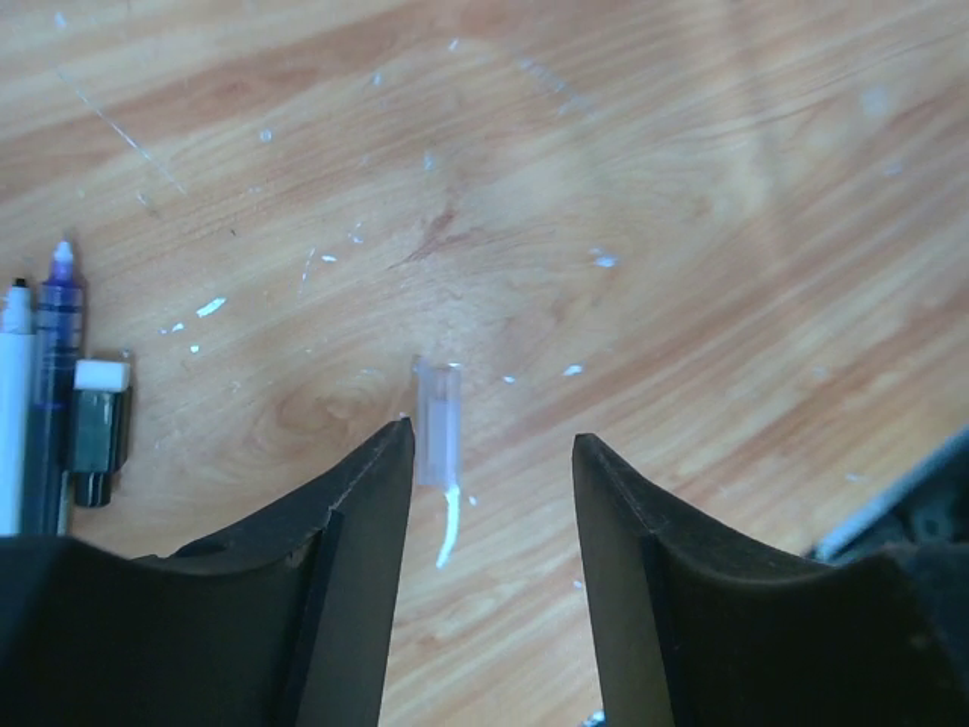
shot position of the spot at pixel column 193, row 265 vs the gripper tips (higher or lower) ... higher
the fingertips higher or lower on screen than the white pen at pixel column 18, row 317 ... lower
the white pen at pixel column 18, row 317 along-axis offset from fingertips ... 1.0 inches
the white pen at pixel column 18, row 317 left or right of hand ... left
